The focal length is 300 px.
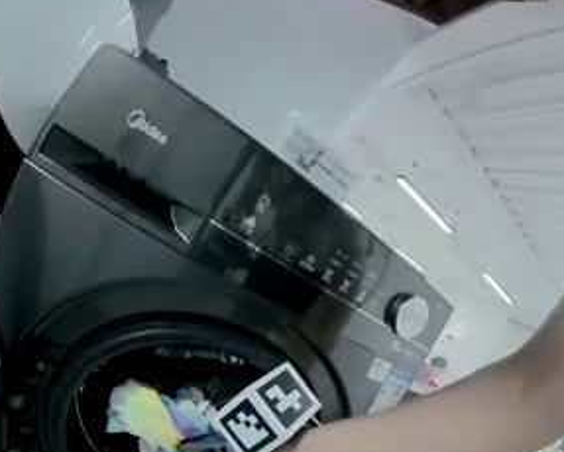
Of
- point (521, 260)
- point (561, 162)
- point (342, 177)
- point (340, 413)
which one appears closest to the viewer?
point (340, 413)

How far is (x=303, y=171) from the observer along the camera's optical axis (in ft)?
1.596

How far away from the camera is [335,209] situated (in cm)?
35.4

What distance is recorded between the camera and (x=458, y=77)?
210.7cm

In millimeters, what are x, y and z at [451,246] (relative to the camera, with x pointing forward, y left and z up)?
(4527, -2761, -210)

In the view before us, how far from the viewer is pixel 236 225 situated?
0.333 metres

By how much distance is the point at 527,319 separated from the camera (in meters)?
4.285

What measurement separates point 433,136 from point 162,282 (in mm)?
3162

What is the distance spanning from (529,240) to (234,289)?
394.0 cm

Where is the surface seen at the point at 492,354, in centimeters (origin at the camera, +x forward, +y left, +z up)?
(440.0, -398.9, -236.2)

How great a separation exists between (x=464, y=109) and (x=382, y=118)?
3.561 feet

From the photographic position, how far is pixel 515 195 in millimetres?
2554

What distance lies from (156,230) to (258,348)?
170 millimetres

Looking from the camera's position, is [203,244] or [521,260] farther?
[521,260]

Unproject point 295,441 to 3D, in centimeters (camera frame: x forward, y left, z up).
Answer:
(26.0, 0.3, -21.2)

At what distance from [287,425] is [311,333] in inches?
4.88

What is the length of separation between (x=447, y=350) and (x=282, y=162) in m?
6.201

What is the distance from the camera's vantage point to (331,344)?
1.187ft

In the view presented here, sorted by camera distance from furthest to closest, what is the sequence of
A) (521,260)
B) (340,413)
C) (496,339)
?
(496,339) > (521,260) > (340,413)

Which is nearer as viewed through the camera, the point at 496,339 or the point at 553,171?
the point at 553,171

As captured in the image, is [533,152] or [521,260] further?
[521,260]

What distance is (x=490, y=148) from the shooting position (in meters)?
2.397

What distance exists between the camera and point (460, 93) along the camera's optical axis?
7.259 ft
